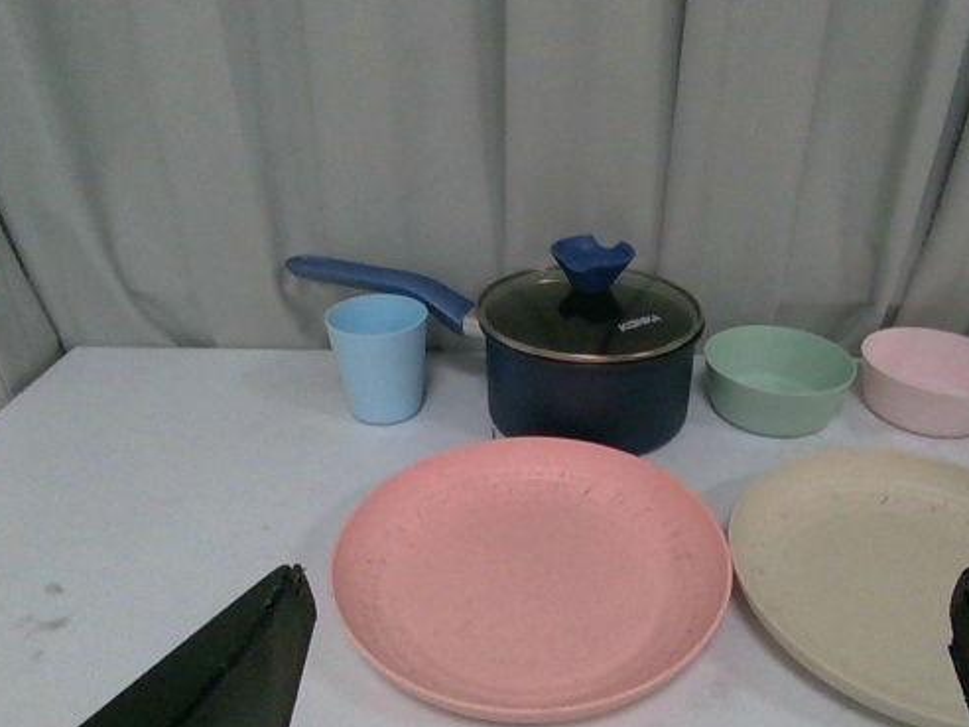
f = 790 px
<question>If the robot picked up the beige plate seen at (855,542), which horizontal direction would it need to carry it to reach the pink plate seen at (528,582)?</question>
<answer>left</answer>
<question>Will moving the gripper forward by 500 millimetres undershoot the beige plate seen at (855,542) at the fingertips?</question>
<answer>no</answer>
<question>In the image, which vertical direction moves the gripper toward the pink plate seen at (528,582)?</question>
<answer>down</answer>
